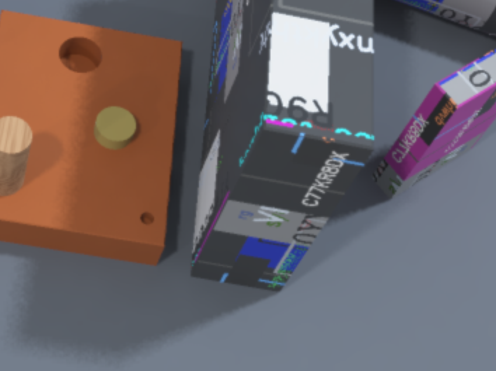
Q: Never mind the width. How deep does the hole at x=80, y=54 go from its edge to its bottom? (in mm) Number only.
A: 14
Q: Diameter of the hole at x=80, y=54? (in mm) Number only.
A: 19
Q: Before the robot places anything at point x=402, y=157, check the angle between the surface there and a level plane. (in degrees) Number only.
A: 90
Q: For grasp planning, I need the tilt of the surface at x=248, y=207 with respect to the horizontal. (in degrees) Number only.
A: 90
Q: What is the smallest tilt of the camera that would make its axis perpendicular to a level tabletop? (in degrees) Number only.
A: 32
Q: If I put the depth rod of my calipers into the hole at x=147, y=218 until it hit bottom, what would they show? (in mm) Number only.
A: 5
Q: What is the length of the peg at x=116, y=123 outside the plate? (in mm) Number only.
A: 7
